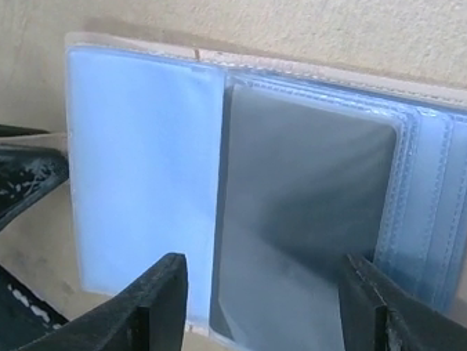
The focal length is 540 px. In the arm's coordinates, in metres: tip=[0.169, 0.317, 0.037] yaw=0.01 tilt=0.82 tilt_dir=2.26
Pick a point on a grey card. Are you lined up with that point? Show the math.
Grey card: pixel (303, 207)
Spot straight below the gripper: (297, 246)
Offset right in the image ≈ 0.002 m
Offset up in the image ≈ 0.012 m
Image right, in the arm's axes = (cos(yaw), sin(yaw)) = (cos(0.01), sin(0.01)) = (1.000, 0.010)
Image up, in the arm's axes = (-sin(yaw), cos(yaw)) = (-0.010, 1.000)
Move = offset right × image right + offset up × image up = 0.002 × (1.000, 0.010) + 0.012 × (-0.010, 1.000) = (0.002, 0.012) m
Target = tip + move = (0.169, 0.317) + (0.002, 0.012) = (0.171, 0.329) m
Length of the move = √(0.002² + 0.012²) = 0.012 m
Lined up (within 0.02 m)? 0.012 < 0.02, so yes
